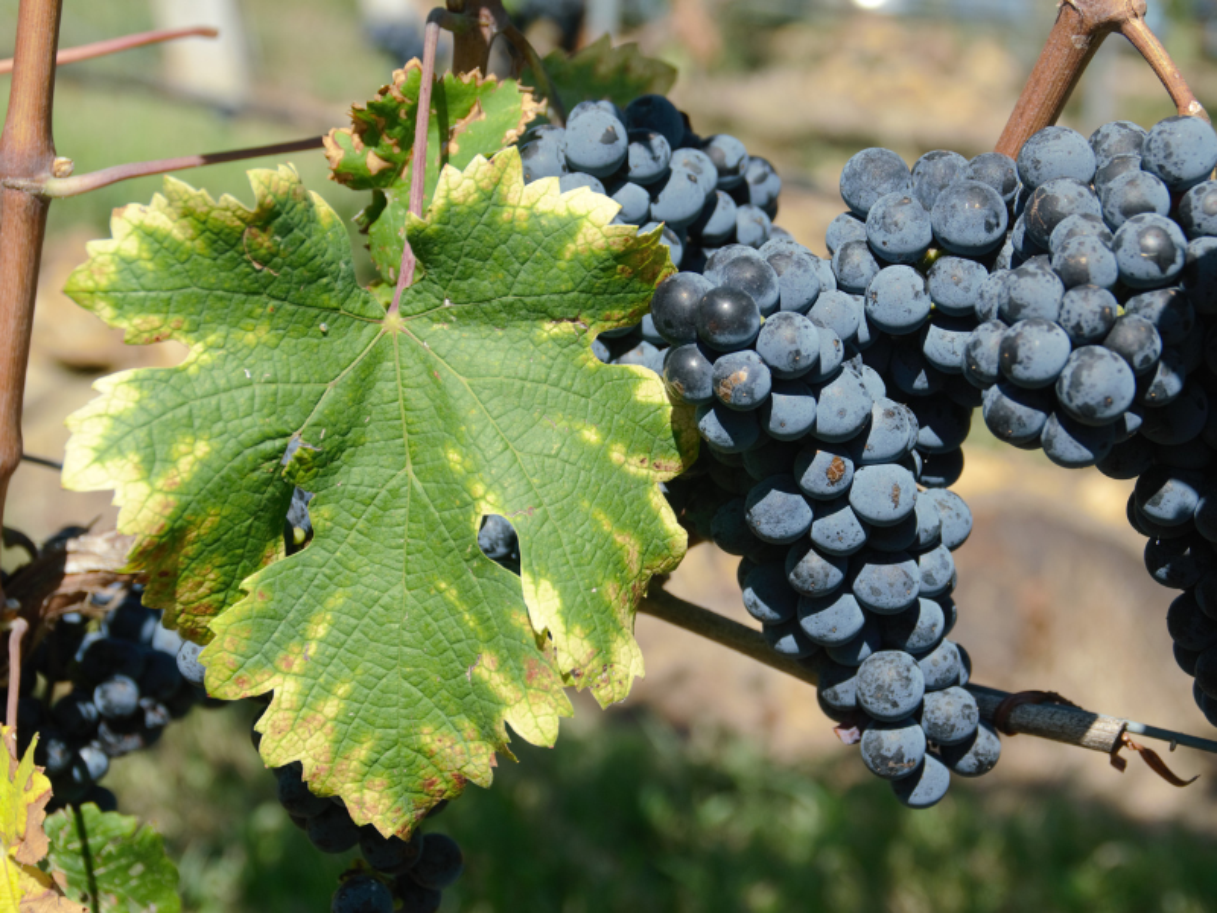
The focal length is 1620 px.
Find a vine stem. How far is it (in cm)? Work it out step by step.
Pixel: (149, 168)
Endpoints: (6, 186), (320, 140)
Span in the image = sqrt((320 - 6)**2 + (186 - 140)**2) = 317 px
Real span ~ 5.6 cm
Distance = focal length * real span / span in the image = 1620 * 5.6 / 317 = 28.6 cm
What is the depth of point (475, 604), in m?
0.285
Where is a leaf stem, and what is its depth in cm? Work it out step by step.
Pixel: (417, 157)
Endpoints: (396, 312), (432, 17)
Span in the image = sqrt((432 - 396)**2 + (312 - 17)**2) = 297 px
Real span ~ 5.4 cm
Distance = focal length * real span / span in the image = 1620 * 5.4 / 297 = 29.5 cm
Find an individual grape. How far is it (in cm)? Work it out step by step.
Pixel: (1096, 385)
Endpoints: (1094, 425), (1097, 346)
Span in the image = sqrt((1097 - 1094)**2 + (425 - 346)**2) = 79 px
Real span ~ 1.2 cm
Distance = focal length * real span / span in the image = 1620 * 1.2 / 79 = 24.6 cm
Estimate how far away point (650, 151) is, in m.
0.304
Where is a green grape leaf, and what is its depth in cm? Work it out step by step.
Pixel: (387, 464)
Endpoints: (253, 172), (527, 738)
Span in the image = sqrt((527 - 253)**2 + (738 - 172)**2) = 629 px
Real span ~ 11.0 cm
Distance = focal length * real span / span in the image = 1620 * 11.0 / 629 = 28.3 cm
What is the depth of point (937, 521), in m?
0.289
